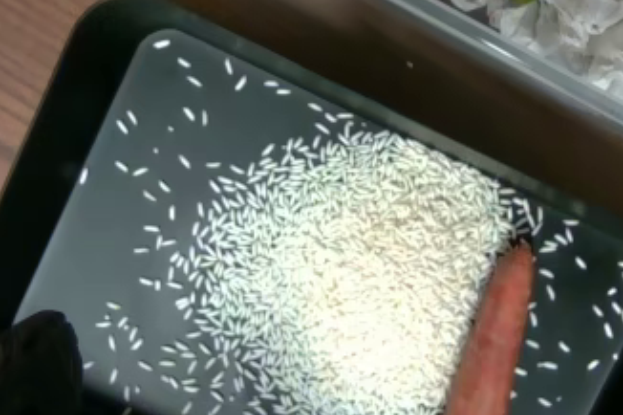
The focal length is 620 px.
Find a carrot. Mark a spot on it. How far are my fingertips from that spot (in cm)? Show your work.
Where the fingertips would meet: pixel (357, 343), depth ~ 9.5 cm
Carrot: pixel (476, 410), depth ~ 25.0 cm
Forward = object depth - fingertip depth = 25.0 - 9.5 = 15.5 cm
Right of the fingertips ~ 4.7 cm
Down from the fingertips ~ 8.2 cm
Total distance = sqrt(forward**2 + right**2 + down**2) = sqrt(15.5**2 + 4.7**2 + 8.2**2) = 18.2 cm
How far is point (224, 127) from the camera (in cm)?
26.2
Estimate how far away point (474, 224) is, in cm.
26.6
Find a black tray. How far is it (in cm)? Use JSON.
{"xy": [39, 262], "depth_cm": 26.4}
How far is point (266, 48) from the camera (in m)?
0.252
